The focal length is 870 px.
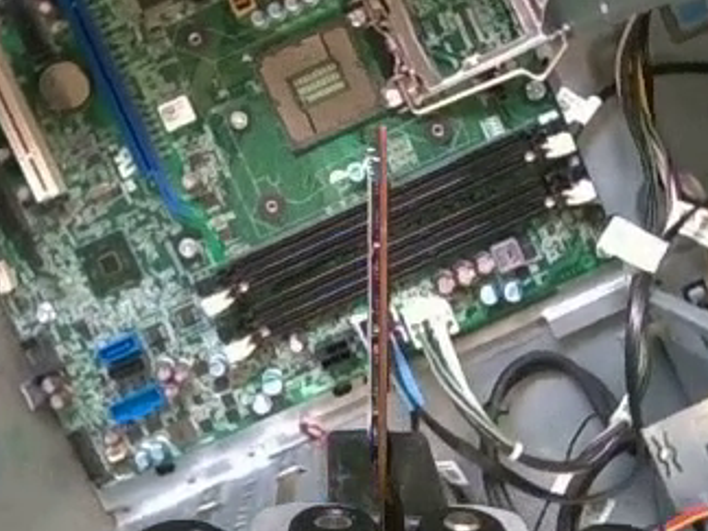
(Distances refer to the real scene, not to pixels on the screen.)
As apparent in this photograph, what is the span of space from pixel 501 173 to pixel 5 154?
0.200 metres

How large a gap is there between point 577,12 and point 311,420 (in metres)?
0.201

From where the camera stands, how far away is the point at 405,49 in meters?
0.344

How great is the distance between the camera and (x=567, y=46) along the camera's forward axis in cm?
36.1

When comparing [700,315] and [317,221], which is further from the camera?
[317,221]

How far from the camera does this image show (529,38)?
0.327 meters

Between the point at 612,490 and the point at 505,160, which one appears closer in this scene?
the point at 505,160

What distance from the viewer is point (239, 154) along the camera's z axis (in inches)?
13.91

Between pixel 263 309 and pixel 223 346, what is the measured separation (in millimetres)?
24

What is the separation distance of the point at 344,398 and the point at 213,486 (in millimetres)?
69

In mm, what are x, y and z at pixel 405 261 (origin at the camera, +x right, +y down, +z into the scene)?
(21, -2, 356)

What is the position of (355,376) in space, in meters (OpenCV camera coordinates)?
(0.000, 0.046, 0.370)

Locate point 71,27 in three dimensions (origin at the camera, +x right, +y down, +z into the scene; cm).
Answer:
(-11.5, -9.6, 33.8)

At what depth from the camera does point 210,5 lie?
34.4 cm

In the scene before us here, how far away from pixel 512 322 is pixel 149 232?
0.522 ft

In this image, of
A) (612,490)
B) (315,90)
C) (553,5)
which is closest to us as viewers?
(553,5)

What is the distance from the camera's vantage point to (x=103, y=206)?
0.355 meters

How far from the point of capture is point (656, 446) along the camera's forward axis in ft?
1.094

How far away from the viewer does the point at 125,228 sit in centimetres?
35.7

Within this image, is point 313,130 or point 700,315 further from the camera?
point 313,130

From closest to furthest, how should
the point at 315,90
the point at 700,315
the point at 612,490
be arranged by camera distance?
the point at 700,315 → the point at 315,90 → the point at 612,490

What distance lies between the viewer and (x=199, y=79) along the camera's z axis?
348 millimetres

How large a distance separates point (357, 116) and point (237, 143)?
2.00 inches
